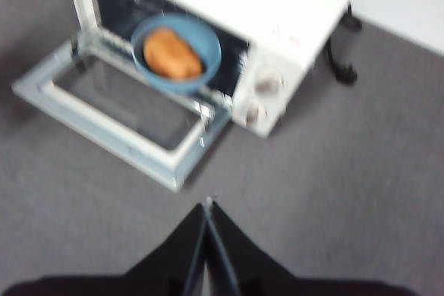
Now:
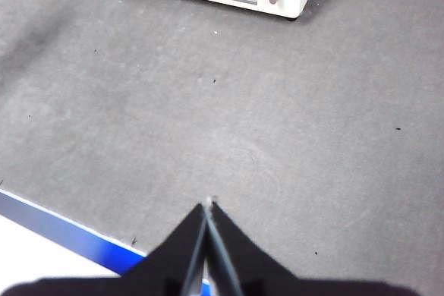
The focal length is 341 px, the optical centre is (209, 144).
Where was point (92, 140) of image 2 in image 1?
[45, 219]
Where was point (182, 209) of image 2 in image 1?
out of view
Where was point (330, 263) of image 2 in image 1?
out of view
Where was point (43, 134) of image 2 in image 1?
out of view
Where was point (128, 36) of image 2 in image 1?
[101, 106]
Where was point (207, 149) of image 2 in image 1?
hidden
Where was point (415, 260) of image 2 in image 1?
out of view
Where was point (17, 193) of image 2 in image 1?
out of view
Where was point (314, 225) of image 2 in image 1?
out of view
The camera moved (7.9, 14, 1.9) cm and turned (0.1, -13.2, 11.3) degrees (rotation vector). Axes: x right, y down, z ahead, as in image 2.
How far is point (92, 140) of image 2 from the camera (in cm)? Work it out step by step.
In image 1: (45, 219)
Lens distortion: small
Corrected for the turn = (45, 219) rotated by (-0.1, 13.2, -11.3) degrees = (149, 235)
Shift in y = 235 - 140 = 95 px
Pixels from centre = 235 - 144 = 91 px
Depth = (focal length * move down - pixels from centre * move ahead) / shift = (341 * 14 - 91 * 1.9) / 95 = (4774 - 172.9) / 95 = 4601.1 / 95 = 48.4 cm
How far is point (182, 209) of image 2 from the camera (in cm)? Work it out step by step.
In image 1: out of view, so can't triangulate
Depth by eye ≈ 41.8 cm
